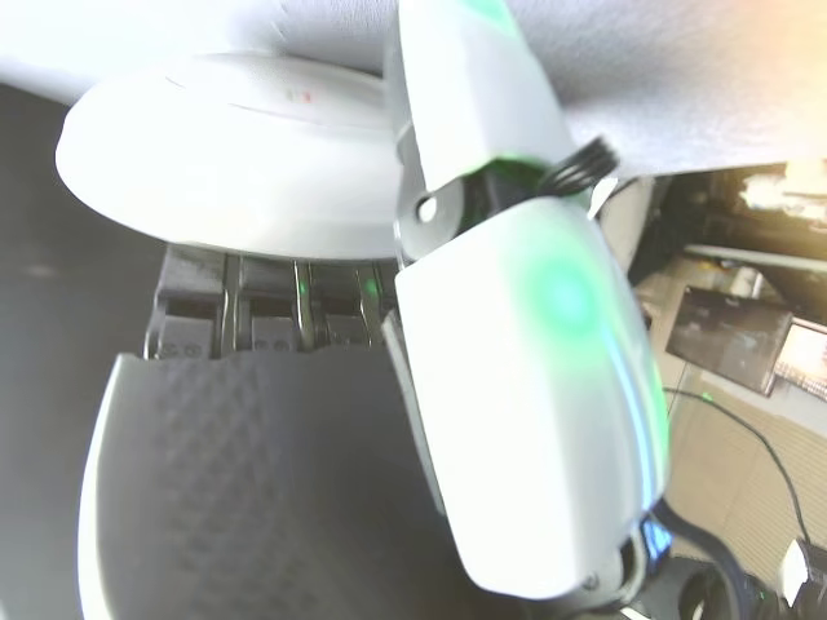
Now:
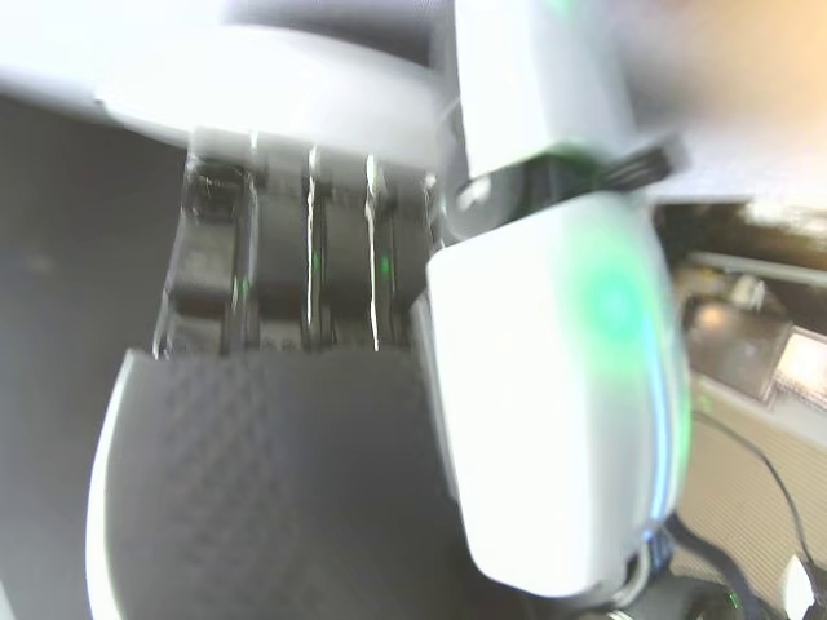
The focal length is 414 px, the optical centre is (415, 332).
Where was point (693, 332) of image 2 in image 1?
[692, 328]
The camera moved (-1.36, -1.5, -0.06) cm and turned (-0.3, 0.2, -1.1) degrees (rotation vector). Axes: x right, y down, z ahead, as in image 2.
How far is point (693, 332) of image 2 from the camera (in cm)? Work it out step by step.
Same point in image 1: (692, 328)
Lens distortion: small
Corrected for the turn = (692, 328) rotated by (0.3, -0.2, 1.1) degrees = (690, 331)
Parallax in x = 690 − 693 = -3 px, too small to triangulate
Estimated depth ≈ 184.7 cm
